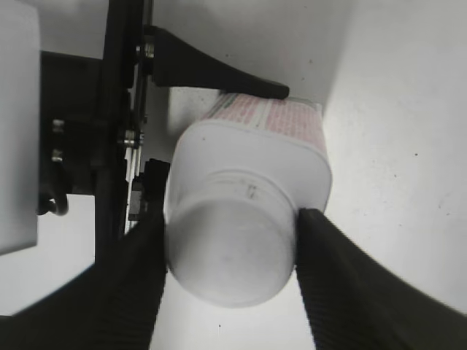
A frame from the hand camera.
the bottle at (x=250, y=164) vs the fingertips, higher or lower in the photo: higher
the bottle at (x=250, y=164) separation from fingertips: 26 millimeters
